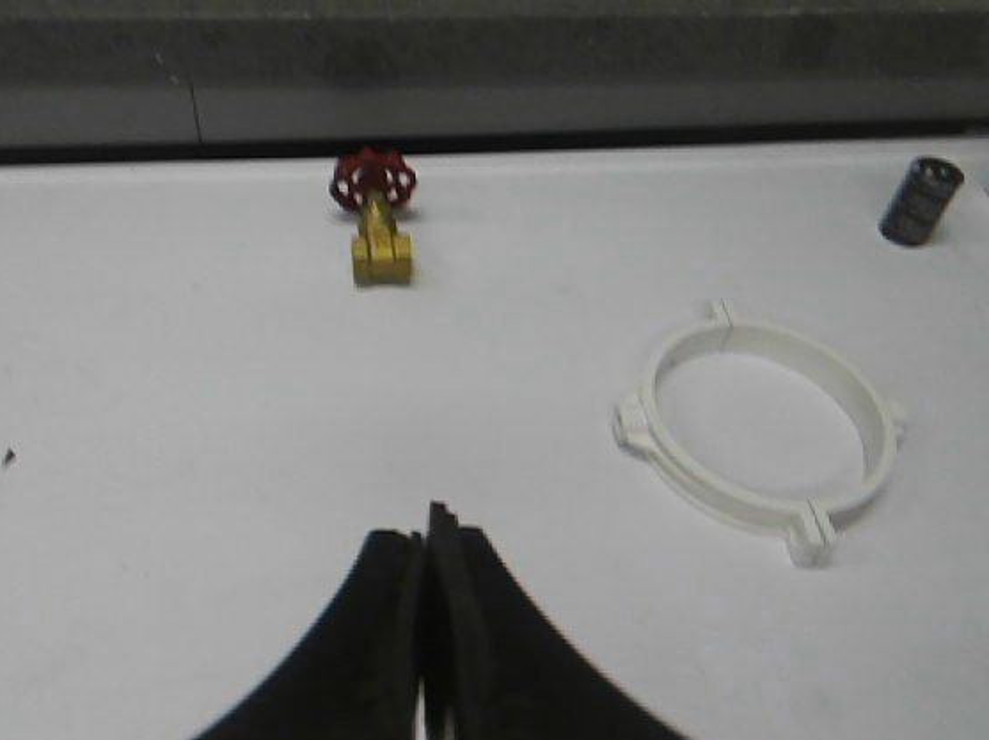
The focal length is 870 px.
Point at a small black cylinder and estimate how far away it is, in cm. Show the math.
Location: (931, 181)
Endpoints: (899, 190), (941, 213)
Apparent size = √((941 − 899)² + (213 − 190)²) = 48 px
Actual size ≈ 2.8 cm
Depth = focal length × actual size / apparent size = 870 × 2.8 / 48 = 50.8 cm
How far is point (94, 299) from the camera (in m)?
0.487
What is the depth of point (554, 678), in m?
0.081
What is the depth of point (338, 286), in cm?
50.2
